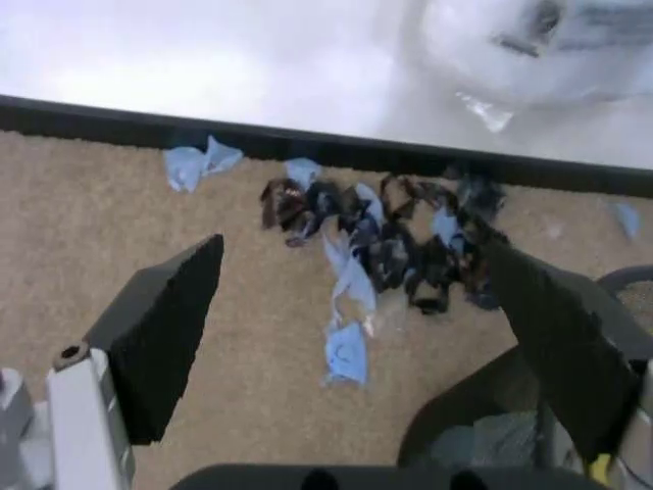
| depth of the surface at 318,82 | 40.9 centimetres |
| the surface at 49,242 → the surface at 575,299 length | 53.1 centimetres |
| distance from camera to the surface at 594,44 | 27.9 centimetres |
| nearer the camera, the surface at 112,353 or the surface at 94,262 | the surface at 112,353 |
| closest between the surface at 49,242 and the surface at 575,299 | the surface at 575,299 |
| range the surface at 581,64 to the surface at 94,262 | 55.0 centimetres |
